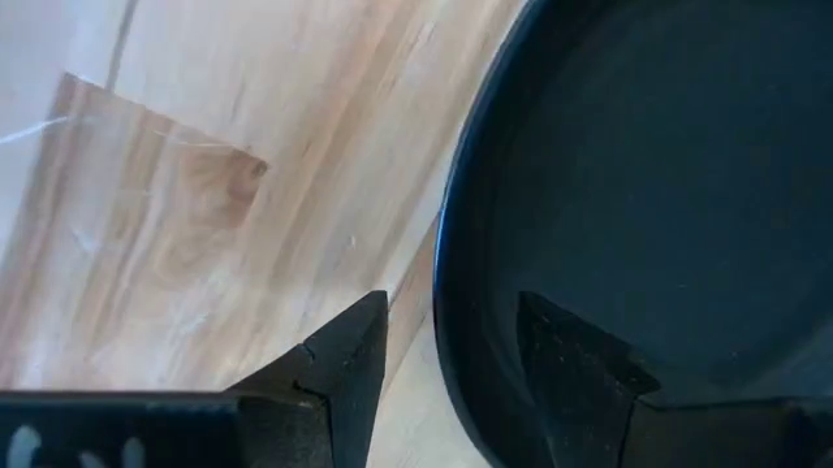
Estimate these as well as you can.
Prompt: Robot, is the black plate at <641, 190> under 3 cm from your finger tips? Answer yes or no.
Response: no

